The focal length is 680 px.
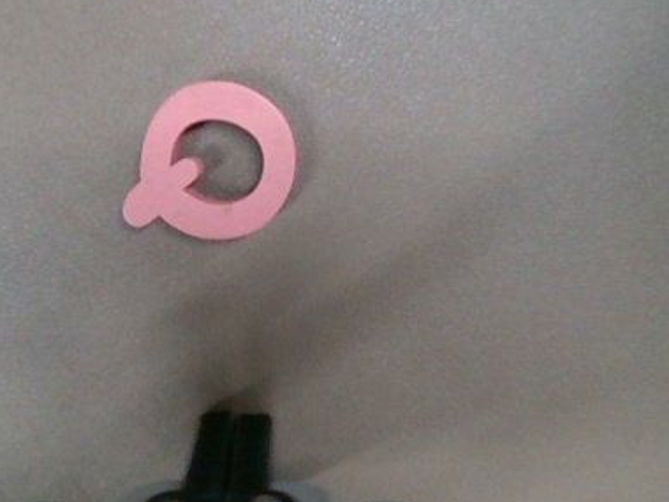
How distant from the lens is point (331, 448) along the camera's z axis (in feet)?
0.53

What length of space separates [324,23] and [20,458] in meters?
0.12

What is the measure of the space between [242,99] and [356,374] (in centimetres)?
6.7

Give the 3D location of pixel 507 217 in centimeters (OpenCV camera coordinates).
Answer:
(3.8, -0.8, 15.3)

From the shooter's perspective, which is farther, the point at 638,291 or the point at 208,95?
the point at 638,291

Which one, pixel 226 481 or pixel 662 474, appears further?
pixel 662 474

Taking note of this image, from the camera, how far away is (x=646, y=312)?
0.16m

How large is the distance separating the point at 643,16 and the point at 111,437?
5.90 inches

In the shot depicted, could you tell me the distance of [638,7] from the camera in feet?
0.47

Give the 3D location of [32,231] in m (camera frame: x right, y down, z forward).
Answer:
(-0.067, -0.004, 0.146)

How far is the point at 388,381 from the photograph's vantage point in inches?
6.26

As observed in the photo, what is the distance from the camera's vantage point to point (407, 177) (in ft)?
0.49

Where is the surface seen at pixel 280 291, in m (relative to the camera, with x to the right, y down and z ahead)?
(-0.012, 0.009, 0.153)

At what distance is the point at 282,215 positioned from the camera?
0.15 metres

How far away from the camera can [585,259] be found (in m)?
0.16

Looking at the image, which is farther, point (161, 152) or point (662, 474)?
point (662, 474)

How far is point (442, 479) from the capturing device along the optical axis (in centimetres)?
16.5

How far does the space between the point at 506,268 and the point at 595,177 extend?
0.03m

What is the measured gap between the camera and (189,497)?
4.81 inches

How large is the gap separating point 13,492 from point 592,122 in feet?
0.51

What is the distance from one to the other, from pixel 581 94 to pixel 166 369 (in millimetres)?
110
